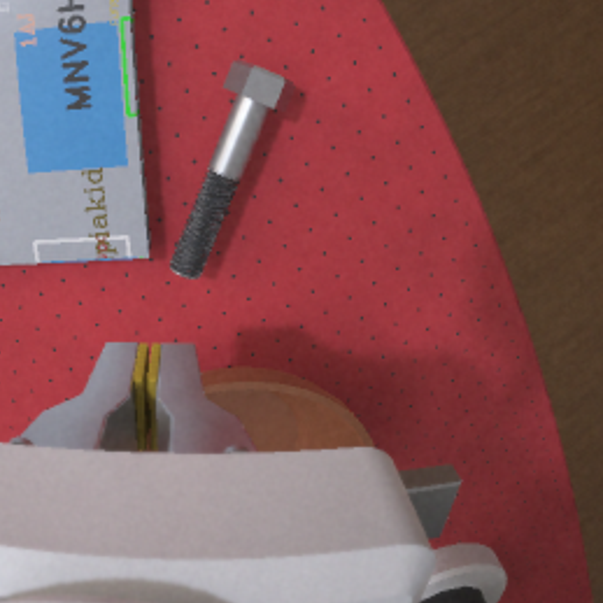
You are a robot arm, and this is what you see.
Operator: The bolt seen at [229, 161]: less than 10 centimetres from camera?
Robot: nope
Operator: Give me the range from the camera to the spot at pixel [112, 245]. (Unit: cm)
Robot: 17.1 centimetres, roughly.
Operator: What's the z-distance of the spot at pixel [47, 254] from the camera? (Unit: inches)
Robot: Around 6.6 inches.
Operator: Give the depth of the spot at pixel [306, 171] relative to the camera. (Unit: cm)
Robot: About 18.5 centimetres from the camera.
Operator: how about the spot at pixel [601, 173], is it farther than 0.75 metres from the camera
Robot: yep
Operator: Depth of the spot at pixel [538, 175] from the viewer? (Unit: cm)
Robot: Its depth is about 111.9 centimetres.
